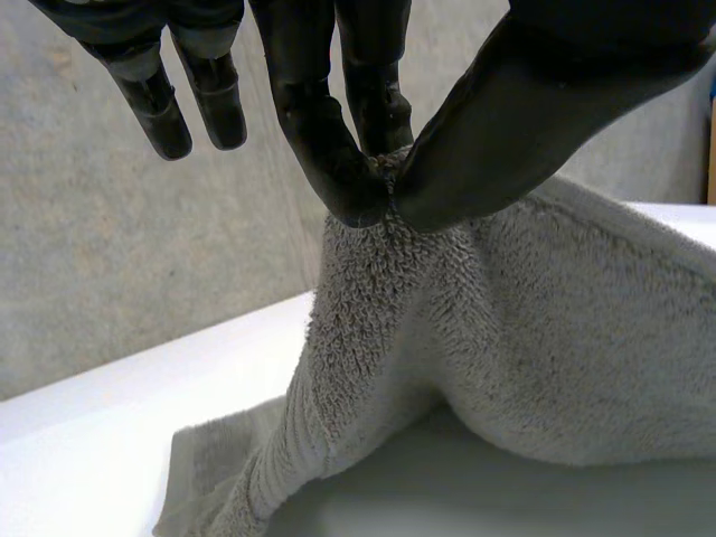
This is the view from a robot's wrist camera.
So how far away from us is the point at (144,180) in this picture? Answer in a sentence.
Measured from the camera, the point at (144,180) is 24.7 inches away.
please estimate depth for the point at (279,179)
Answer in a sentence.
Looking through the camera, the point at (279,179) is about 28.2 inches away.
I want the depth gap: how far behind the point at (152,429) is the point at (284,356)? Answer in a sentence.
The additional distance from the camera to the point at (284,356), beyond the point at (152,429), is 4.3 inches.
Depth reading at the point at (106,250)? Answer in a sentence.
The point at (106,250) lies at roughly 24.5 inches from the camera.
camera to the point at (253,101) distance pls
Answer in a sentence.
The depth of the point at (253,101) is 26.5 inches.
